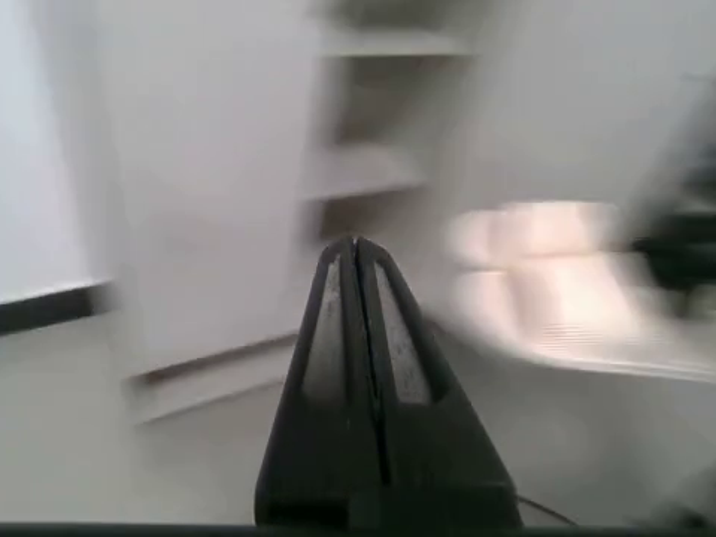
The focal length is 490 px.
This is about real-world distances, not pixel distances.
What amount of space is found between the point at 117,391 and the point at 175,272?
1.035 ft

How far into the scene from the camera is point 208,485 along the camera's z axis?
659mm

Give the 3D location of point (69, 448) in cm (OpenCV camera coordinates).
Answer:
(-40.3, 25.1, 64.0)

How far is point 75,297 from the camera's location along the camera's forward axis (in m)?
0.733

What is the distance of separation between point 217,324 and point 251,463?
22.7cm

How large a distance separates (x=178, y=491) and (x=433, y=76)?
65.5 centimetres

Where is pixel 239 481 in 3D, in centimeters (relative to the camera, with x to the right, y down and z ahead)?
(-16.9, 30.0, 67.3)

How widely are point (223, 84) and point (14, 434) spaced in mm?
580

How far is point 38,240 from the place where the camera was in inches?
25.43

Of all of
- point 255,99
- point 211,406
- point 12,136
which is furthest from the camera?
point 211,406

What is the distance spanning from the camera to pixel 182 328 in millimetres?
585

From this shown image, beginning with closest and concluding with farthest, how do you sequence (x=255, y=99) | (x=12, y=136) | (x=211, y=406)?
(x=255, y=99) < (x=12, y=136) < (x=211, y=406)

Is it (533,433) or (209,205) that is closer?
(209,205)

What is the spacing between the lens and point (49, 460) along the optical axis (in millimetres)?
624

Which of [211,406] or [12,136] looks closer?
[12,136]

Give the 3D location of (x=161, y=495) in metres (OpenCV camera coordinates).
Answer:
(-0.266, 0.309, 0.634)

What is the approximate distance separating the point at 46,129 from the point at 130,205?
246mm

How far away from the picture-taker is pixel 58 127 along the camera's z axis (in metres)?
0.566

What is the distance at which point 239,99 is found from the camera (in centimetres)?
41.9

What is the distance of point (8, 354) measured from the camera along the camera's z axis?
69.6 cm

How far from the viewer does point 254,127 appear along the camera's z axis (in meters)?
0.446

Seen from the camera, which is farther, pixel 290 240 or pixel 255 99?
pixel 290 240

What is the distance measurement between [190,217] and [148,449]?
389 millimetres
